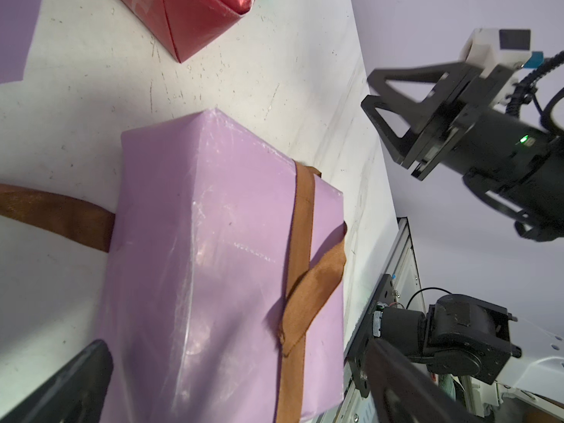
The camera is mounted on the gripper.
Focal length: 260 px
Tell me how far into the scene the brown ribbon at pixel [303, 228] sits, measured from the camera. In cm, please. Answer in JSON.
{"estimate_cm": 14.1}
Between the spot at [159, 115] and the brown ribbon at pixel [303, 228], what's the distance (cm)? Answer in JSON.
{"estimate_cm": 12.0}
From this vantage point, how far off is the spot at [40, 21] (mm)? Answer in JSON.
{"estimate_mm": 114}
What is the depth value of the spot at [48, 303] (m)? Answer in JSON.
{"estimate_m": 0.109}
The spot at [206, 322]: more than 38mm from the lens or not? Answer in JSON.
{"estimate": true}
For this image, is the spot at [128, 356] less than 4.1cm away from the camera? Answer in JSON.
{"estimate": false}
